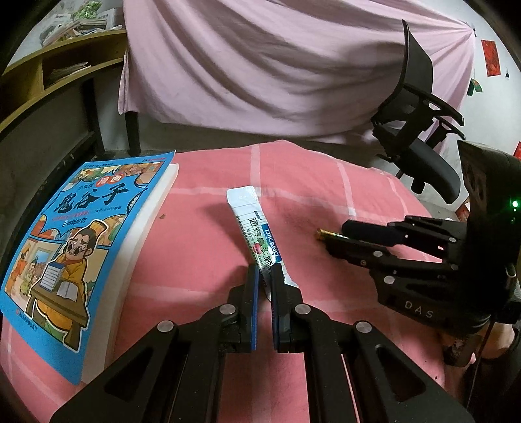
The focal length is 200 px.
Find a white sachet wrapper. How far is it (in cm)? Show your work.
Pixel: (257, 231)
Edges: (248, 245), (272, 234)
Size in the image = sqrt((272 - 248)^2 + (245 - 234)^2) = 26 px
Actual size: about 1.7 cm
Distance = focal length * actual size / size in the image = 200 * 1.7 / 26 = 13.1 cm
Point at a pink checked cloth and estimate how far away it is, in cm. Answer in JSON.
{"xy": [202, 241], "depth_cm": 13.2}
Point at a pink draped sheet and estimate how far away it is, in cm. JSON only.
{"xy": [277, 65], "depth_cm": 62.4}
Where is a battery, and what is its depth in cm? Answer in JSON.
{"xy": [324, 233], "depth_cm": 15.5}
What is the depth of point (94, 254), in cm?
8.7
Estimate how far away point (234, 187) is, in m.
0.175
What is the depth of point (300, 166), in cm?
20.9
